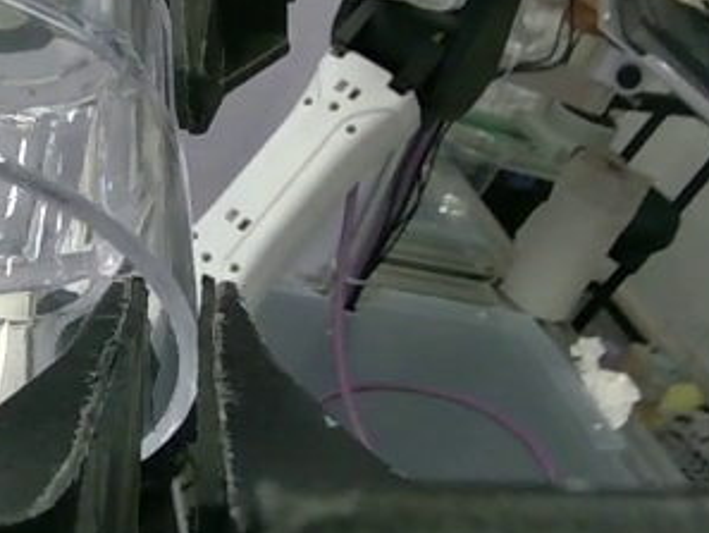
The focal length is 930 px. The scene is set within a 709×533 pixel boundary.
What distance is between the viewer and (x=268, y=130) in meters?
0.851

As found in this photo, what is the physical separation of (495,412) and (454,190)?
1.522 feet

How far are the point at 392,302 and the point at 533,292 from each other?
188 mm

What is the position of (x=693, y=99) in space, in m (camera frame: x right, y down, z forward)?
(0.244, -0.123, 0.706)

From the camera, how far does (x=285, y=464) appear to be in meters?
0.076

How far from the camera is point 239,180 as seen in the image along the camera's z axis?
563 millimetres

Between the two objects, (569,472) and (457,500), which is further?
(569,472)

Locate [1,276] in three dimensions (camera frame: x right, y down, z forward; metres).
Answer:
(-0.063, 0.002, 0.160)

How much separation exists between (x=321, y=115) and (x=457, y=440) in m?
0.388

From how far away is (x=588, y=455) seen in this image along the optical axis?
0.915 m

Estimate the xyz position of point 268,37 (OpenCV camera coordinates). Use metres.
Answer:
(-0.021, -0.056, 0.226)

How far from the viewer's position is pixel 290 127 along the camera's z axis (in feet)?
1.848

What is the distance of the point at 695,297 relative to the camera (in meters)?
2.781

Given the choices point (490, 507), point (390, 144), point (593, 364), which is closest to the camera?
point (490, 507)

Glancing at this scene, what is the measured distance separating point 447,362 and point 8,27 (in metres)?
0.838

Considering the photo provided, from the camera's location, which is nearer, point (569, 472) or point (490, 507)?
point (490, 507)

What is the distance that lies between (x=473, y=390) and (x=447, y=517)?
0.903m

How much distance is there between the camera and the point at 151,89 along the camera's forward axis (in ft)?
0.487

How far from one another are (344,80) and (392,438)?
1.171 ft

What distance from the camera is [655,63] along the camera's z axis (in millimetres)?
708

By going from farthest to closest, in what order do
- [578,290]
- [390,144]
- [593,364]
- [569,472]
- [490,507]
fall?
[578,290]
[593,364]
[569,472]
[390,144]
[490,507]

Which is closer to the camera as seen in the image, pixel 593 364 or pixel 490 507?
pixel 490 507

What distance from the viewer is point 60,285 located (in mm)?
164
